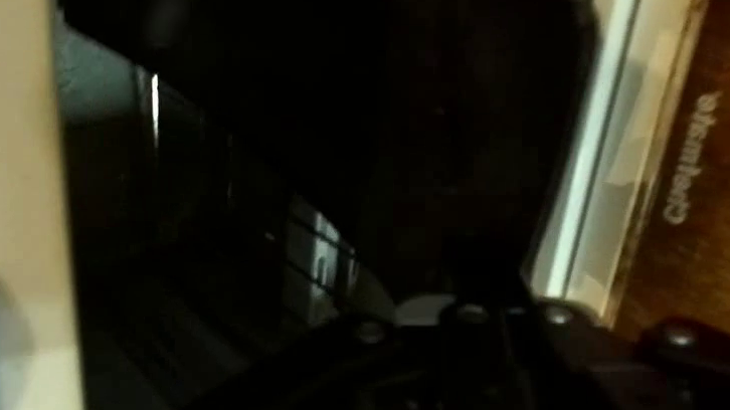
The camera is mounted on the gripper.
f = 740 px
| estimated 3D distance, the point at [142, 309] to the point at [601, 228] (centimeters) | 21 |
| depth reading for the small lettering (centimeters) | 21 |
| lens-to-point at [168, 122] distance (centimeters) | 38 |
